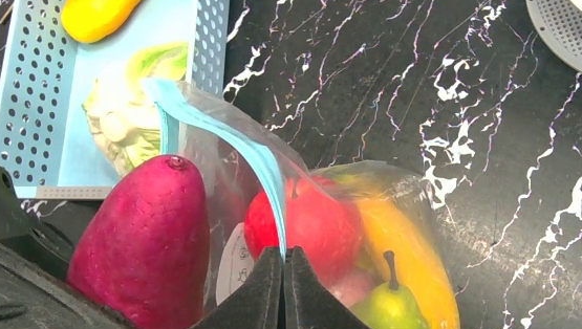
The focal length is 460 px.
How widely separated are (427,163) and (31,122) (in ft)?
1.28

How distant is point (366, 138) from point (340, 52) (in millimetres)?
91

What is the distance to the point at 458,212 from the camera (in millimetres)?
375

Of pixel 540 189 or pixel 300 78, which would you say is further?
pixel 300 78

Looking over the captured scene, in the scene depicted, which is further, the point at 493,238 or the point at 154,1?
the point at 154,1

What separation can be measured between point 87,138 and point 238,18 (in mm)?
209

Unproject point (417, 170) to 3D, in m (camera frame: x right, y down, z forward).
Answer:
(0.109, 0.005, 0.394)

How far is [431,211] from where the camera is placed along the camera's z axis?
0.38 metres

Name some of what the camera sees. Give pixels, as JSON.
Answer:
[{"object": "zipper", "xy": [227, 135]}]

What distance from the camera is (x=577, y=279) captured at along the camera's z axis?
33.8 cm

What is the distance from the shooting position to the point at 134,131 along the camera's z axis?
0.40 meters

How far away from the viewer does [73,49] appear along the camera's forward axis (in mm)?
530

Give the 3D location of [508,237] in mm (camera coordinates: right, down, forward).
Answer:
(174, 58, 359)

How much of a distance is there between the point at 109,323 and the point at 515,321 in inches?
12.60

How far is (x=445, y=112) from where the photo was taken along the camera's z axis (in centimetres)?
40.0

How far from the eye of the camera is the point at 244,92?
0.46 metres

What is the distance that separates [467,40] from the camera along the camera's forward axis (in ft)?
1.35

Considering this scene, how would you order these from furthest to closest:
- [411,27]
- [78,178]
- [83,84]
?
[83,84], [78,178], [411,27]
